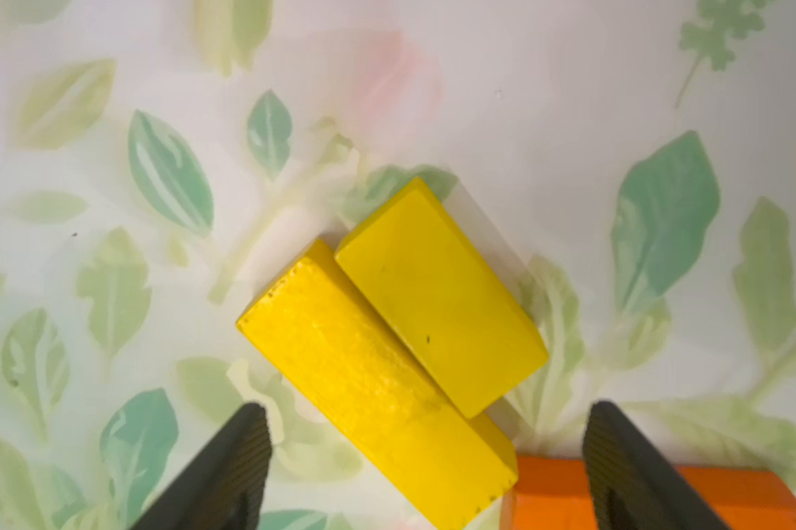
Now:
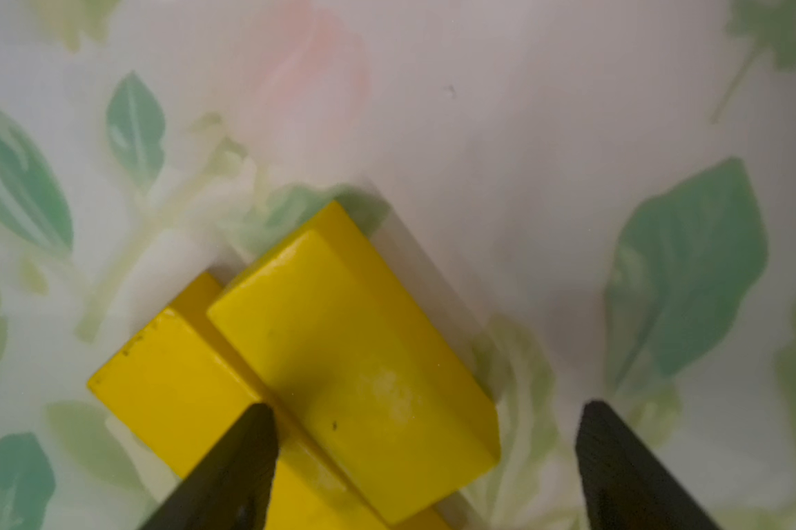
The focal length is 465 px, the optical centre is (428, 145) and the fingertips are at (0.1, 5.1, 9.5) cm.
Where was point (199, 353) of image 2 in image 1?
[327, 290]
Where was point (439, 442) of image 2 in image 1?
[504, 347]
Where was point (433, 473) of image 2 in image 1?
[500, 373]
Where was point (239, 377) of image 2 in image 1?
[356, 307]
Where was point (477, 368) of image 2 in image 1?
[522, 300]
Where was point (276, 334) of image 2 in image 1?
[387, 269]
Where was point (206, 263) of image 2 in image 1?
[317, 232]
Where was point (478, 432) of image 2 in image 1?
[530, 337]
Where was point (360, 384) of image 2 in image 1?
[447, 303]
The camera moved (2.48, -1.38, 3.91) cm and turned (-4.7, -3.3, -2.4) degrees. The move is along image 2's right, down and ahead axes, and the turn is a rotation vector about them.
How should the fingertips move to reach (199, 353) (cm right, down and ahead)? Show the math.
Match in image 1: (327, 290)
Lens distortion: small
Without the rotation = (327, 290) rotated by (4.7, 3.3, 2.4) degrees = (352, 244)
Disparity in x = 352 - 199 = 153 px
Pixels from centre = 352 - 428 = -76 px
Depth = (focal length × move right - pixels from centre × move ahead) / disparity = (465 × 2.48 - (-76) × 3.91) / 153 = (1153.2 - (-297.16)) / 153 = 1450.36 / 153 = 9.5 cm
Right of the camera ≈ -4.7 cm
Down from the camera ≈ 4.0 cm
From the fingertips = (right, down, depth) - fingertips = (-4.7, 4.0, 9.5) - (0.1, 5.1, 9.5) = (-4.8, -1.1, 0.0) cm
Between the fingers? maybe
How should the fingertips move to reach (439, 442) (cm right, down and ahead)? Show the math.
Match in image 1: (504, 347)
Lens distortion: small
Without the rotation = (504, 347) rotated by (4.7, 3.3, 2.4) degrees = (521, 308)
Disparity in y = 308 - 442 = -134 px
Pixels from centre = 308 - 145 = 163 px
Depth = (focal length × move down - pixels from centre × move ahead) / disparity = (465 × (-1.38) - 163 × 3.91) / (-134) = (-641.7 - 637.33) / (-134) = -1279.03 / (-134) = 9.5 cm
Right of the camera ≈ 0.2 cm
Down from the camera ≈ 5.7 cm
From the fingertips = (right, down, depth) - fingertips = (0.2, 5.7, 9.5) - (0.1, 5.1, 9.5) = (0.1, 0.6, 0.0) cm
Between the fingers? yes
